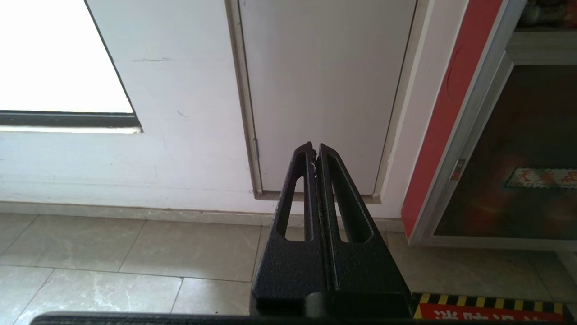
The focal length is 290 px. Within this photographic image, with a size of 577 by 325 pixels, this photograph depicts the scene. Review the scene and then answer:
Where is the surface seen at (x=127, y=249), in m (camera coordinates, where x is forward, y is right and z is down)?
(1.367, -0.758, 0.395)

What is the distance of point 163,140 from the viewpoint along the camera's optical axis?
1.166m

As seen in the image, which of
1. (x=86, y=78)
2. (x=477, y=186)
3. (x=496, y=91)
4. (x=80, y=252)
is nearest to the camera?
(x=496, y=91)

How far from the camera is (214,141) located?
45.21 inches

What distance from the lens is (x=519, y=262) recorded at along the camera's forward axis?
49.56 inches

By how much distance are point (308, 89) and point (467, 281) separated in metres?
1.023

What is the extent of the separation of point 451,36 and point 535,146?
396 millimetres

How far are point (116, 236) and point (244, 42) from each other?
1.135 meters

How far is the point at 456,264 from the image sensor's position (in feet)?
4.147

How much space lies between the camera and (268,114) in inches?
42.64

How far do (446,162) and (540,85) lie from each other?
289 millimetres

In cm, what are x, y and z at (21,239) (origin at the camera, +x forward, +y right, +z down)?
(143.4, -131.6, 36.7)

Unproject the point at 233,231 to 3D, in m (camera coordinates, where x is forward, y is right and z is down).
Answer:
(1.424, -0.269, 0.321)

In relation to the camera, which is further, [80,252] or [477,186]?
[80,252]

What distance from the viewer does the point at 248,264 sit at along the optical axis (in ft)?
4.239

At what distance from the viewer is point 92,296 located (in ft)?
3.969

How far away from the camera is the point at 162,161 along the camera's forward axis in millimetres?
1242

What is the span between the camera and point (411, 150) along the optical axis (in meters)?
1.094

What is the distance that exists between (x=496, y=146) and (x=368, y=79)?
1.389 feet

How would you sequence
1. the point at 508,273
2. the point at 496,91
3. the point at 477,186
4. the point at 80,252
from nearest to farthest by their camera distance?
the point at 496,91 → the point at 477,186 → the point at 508,273 → the point at 80,252

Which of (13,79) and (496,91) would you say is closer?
(496,91)

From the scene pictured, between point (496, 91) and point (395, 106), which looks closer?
point (496, 91)

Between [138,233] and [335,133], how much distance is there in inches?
42.15
